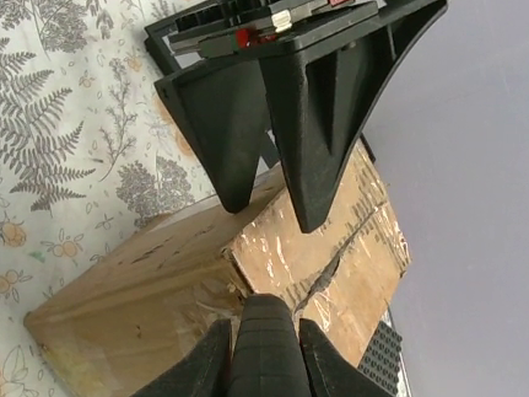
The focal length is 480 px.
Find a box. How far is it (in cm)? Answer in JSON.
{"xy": [131, 316], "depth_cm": 26.8}
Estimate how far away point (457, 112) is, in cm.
70.6
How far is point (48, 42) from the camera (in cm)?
40.9
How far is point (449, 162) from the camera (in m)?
0.721
